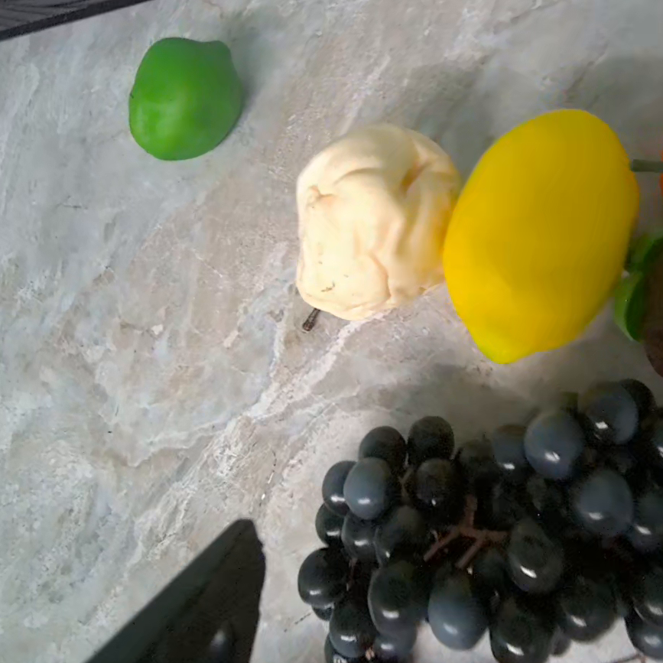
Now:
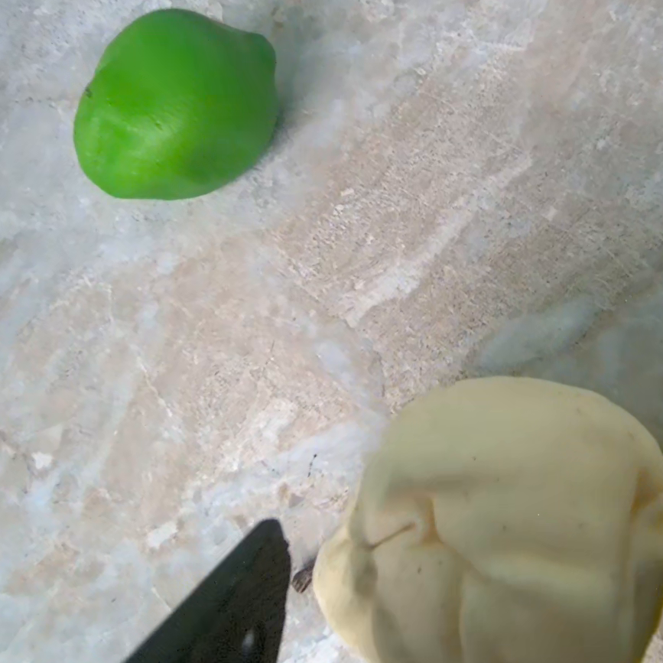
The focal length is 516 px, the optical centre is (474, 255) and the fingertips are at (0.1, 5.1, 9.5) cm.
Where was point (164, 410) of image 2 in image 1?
[218, 275]
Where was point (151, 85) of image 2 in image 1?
[163, 79]
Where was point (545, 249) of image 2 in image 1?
[406, 103]
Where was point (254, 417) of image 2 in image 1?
[267, 258]
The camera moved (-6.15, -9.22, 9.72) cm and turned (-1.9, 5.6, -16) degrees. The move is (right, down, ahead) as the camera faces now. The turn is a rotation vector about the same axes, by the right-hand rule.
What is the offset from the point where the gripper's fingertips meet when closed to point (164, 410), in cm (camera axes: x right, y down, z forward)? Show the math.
Match in image 1: (218, 275)
Lens distortion: small
Corrected for the turn = (218, 275) rotated by (1.9, -5.6, 16) degrees = (159, 176)
Disparity in y = 176 - 410 = -234 px
Pixels from centre = 176 - 255 = -79 px
Depth = (focal length * move down - pixels from centre * move ahead) / disparity = (516 * (-9.22) - (-79) * 9.72) / (-234) = (-4757.52 - (-767.88)) / (-234) = -3989.64 / (-234) = 17.0 cm
Right of the camera ≈ -10.2 cm
Down from the camera ≈ 4.8 cm
From the fingertips = (right, down, depth) - fingertips = (-10.2, 4.8, 17.0) - (0.1, 5.1, 9.5) = (-10.3, -0.3, 7.5) cm
Would closing now pinch that exact spot? no
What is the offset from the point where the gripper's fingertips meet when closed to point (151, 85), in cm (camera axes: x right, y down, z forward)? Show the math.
Match in image 1: (163, 79)
Lens distortion: small
Corrected for the turn = (163, 79) rotated by (1.9, -5.6, 16) degrees = (155, -45)
Disparity in y = -45 - 85 = -130 px
Pixels from centre = -45 - 255 = -300 px
Depth = (focal length * move down - pixels from centre * move ahead) / disparity = (516 * (-9.22) - (-300) * 9.72) / (-130) = (-4757.52 - (-2916)) / (-130) = -1841.52 / (-130) = 14.2 cm
Right of the camera ≈ -9.0 cm
Down from the camera ≈ -4.4 cm
From the fingertips = (right, down, depth) - fingertips = (-9.0, -4.4, 14.2) - (0.1, 5.1, 9.5) = (-9.1, -9.5, 4.7) cm
Would closing now pinch that exact spot? no
